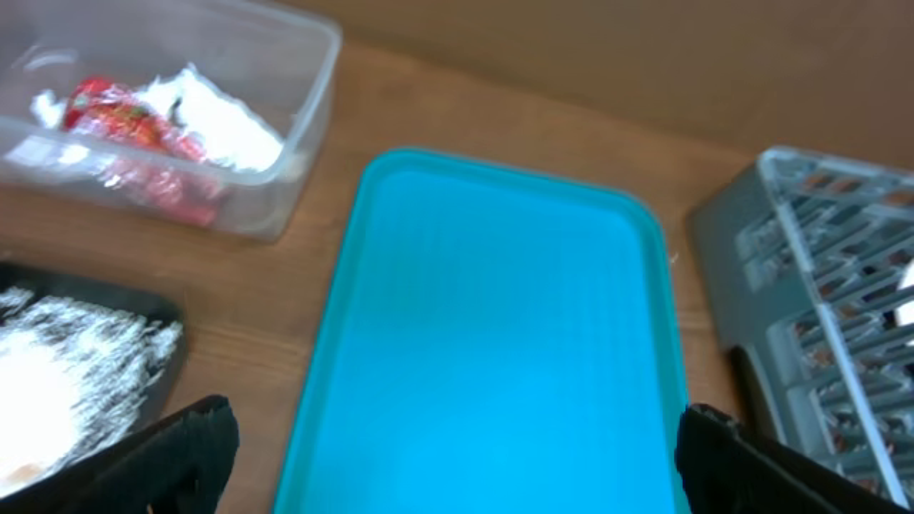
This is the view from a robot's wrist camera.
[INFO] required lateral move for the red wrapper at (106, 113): left
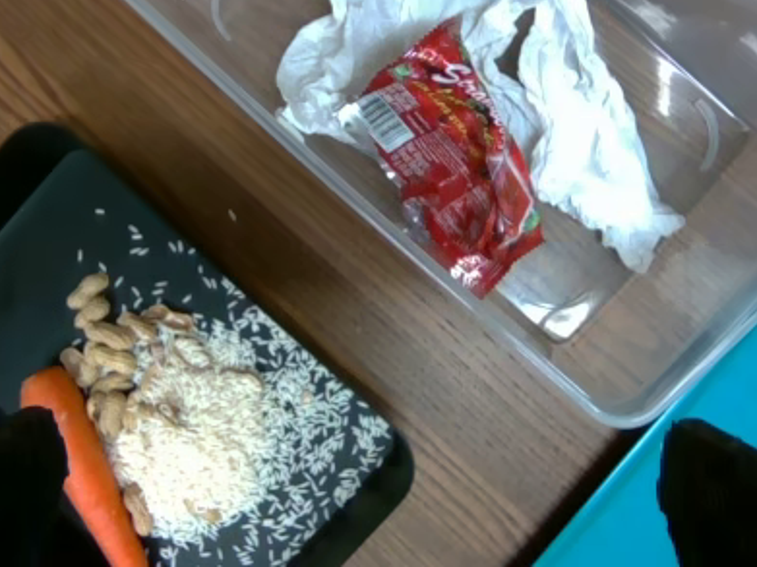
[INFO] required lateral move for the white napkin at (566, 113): right
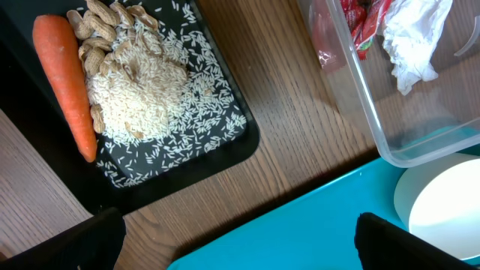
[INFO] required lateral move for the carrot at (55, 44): left
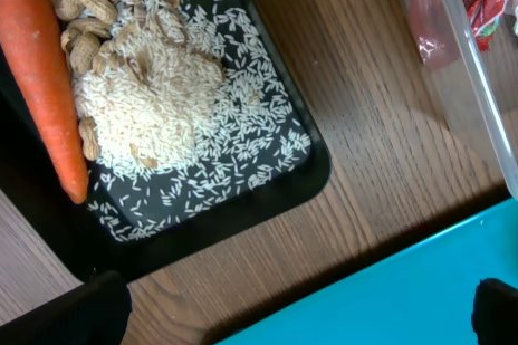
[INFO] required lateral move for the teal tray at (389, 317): right
